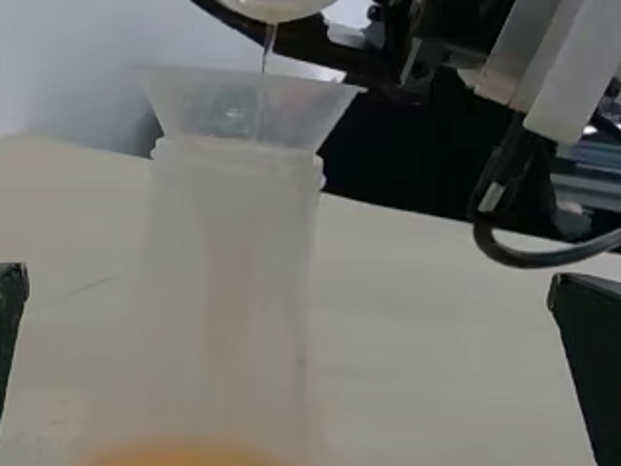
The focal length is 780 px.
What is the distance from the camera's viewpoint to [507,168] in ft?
0.795

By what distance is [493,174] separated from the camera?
0.245m

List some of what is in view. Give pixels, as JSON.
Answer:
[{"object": "funnel", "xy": [247, 109]}, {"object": "bottle", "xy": [217, 360]}]

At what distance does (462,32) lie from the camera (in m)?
0.229

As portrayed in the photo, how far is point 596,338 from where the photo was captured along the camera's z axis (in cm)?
9.3

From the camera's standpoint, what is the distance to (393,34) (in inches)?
9.96

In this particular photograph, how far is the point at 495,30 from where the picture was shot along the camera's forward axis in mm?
228

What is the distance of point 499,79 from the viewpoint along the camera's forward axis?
0.231 metres

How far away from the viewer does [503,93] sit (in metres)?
0.234
